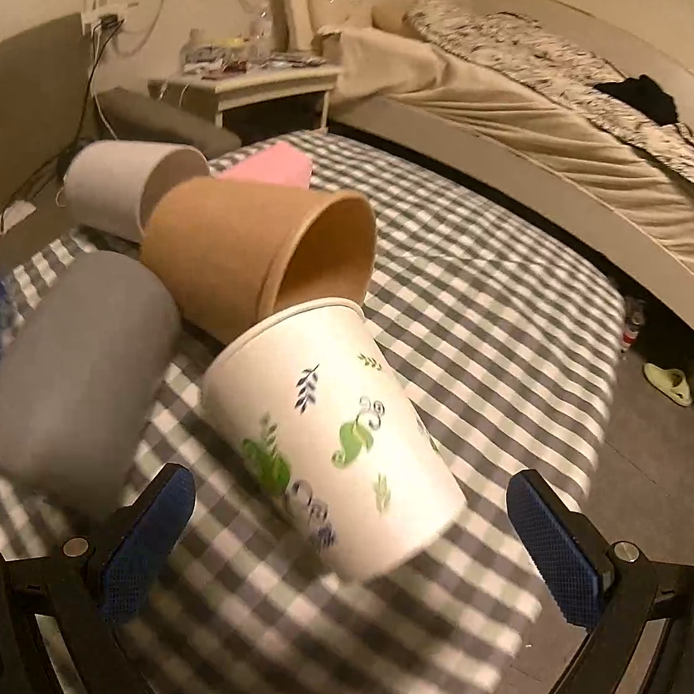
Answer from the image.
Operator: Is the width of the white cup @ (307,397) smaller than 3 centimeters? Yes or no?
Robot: No
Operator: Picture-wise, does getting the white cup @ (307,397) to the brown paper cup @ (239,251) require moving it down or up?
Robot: Up
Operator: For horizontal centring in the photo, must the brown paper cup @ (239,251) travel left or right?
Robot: Right
